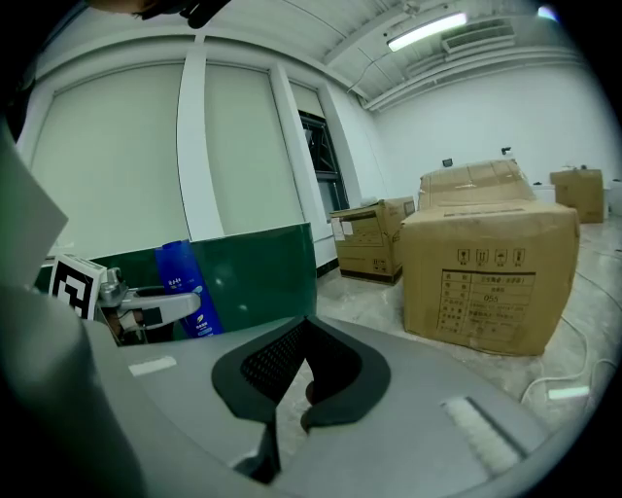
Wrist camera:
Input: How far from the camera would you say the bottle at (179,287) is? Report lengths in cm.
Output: 15.1 centimeters.
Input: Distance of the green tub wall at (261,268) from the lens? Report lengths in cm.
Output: 39.5 centimeters.
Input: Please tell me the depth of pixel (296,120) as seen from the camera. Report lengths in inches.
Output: 45.9 inches.
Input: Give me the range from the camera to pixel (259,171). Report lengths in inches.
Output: 45.3 inches.
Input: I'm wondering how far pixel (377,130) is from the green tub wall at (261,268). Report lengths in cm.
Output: 324.8 centimeters.
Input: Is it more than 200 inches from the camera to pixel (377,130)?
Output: No.
